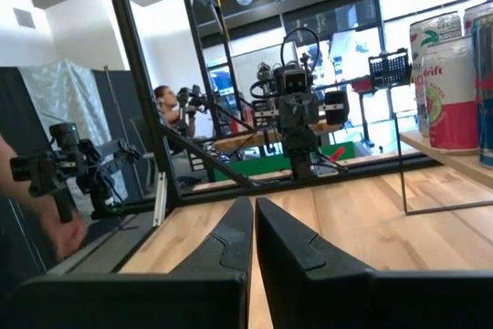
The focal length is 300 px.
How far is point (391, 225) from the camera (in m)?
0.493
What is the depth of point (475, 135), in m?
0.305
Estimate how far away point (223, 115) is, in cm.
225.3
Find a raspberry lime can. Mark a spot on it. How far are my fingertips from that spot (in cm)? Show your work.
Where the fingertips would meet: pixel (258, 214), depth ≈ 10.9 cm
Raspberry lime can: pixel (447, 62), depth ≈ 30.0 cm
Forward = object depth − fingertip depth = 30.0 − 10.9 = 19.1 cm
Right of the fingertips ≈ 21.2 cm
Down from the fingertips ≈ -12.2 cm
Straight-line distance = √(forward² + right² + down²) = √(19.1² + 21.2² + (-12.2)²) = 31.0 cm
